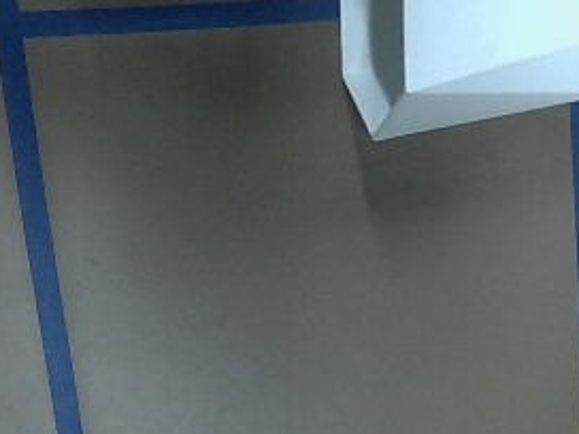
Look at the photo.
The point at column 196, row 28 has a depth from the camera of 0.375 m.
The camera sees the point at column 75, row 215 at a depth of 0.372 m.
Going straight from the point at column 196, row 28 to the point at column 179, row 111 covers 0.031 m.
